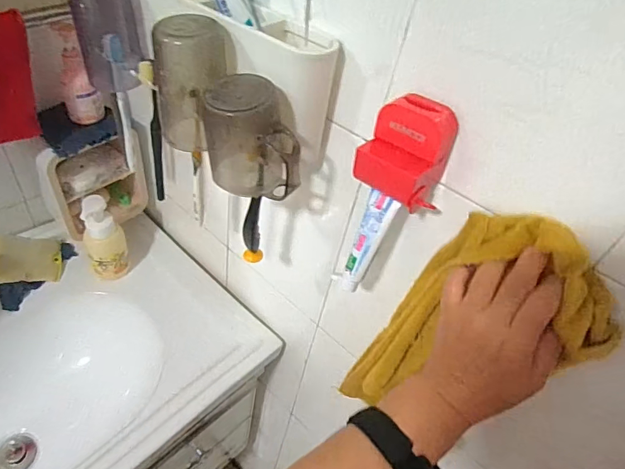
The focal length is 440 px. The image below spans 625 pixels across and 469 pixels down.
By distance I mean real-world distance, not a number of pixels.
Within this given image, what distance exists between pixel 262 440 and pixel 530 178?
84.6 centimetres

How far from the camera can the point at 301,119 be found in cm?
42.5

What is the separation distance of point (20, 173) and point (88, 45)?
1.042 feet

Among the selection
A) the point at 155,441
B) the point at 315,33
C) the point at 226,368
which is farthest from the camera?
the point at 226,368

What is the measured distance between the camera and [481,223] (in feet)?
1.23

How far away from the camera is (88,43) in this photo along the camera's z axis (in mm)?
495

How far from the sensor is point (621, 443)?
15.94 inches

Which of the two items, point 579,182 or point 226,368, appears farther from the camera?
point 226,368

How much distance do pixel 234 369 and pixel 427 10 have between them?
52.3 cm

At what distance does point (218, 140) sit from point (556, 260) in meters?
0.29

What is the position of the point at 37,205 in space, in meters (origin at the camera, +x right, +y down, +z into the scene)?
(-0.493, -0.053, 0.739)

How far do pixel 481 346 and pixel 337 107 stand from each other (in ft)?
0.82

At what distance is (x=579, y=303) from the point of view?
345mm

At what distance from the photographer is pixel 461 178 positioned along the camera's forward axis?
0.39m

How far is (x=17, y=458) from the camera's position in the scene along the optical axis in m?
0.65

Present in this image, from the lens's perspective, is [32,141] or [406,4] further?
[32,141]

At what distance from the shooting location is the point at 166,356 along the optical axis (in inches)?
27.46

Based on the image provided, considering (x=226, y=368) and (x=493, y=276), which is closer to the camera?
(x=493, y=276)

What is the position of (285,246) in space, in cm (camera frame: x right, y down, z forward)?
(-4.0, 1.7, 60.3)

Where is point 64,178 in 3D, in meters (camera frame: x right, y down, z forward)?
(-0.393, -0.089, 0.660)

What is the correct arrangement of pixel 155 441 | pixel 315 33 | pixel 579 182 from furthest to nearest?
pixel 155 441, pixel 315 33, pixel 579 182

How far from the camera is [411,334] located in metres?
0.46
